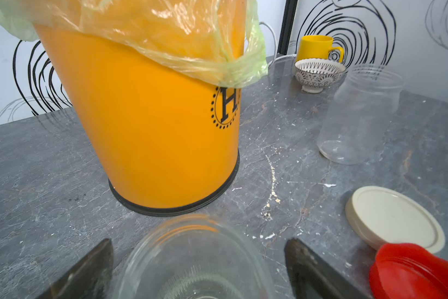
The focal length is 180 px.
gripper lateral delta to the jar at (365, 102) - 22cm to the right
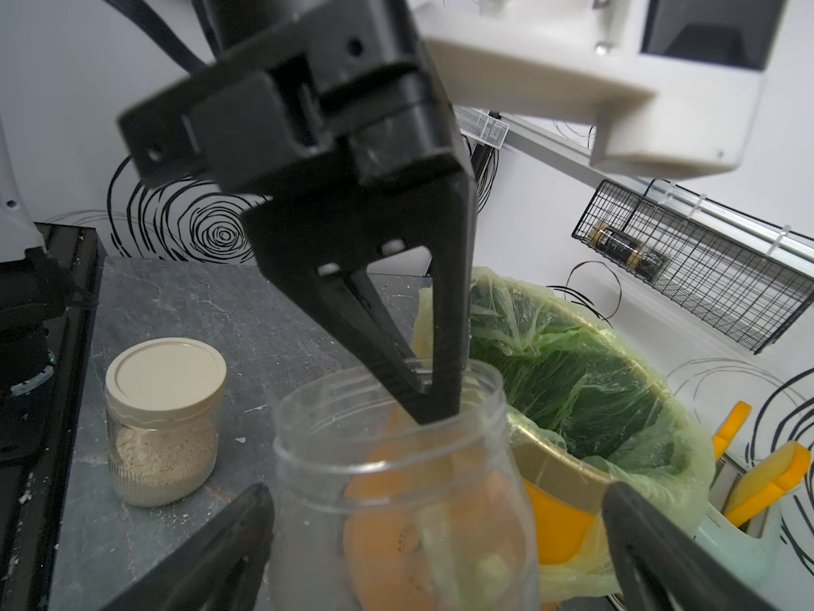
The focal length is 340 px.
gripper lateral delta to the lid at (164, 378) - 23cm to the left
